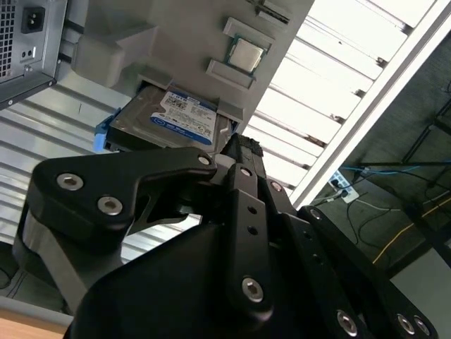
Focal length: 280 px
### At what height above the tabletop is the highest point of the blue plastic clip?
16.7 cm

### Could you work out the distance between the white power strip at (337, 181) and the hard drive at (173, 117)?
128.8 cm

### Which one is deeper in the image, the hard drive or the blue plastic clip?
the hard drive

